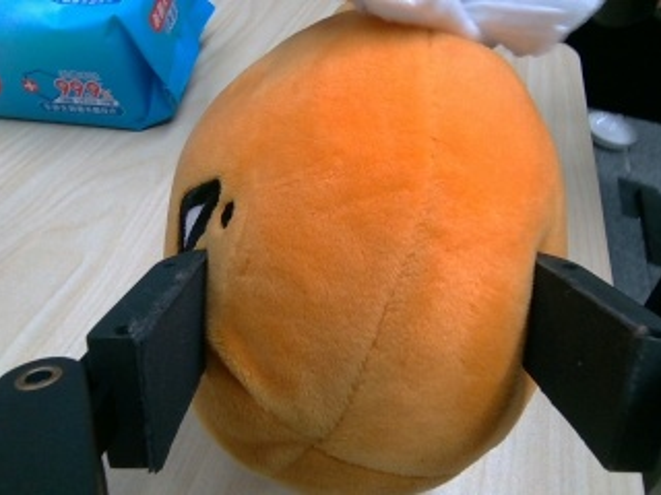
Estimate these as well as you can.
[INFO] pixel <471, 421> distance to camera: 7.8 cm
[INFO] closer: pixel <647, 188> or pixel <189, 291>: pixel <189, 291>
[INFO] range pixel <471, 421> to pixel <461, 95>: 5.8 cm
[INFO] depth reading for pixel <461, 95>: 8.2 cm
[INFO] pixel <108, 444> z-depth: 6.6 cm
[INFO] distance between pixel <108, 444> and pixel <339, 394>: 3.6 cm
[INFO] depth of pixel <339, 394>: 7.3 cm
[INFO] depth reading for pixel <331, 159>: 7.7 cm
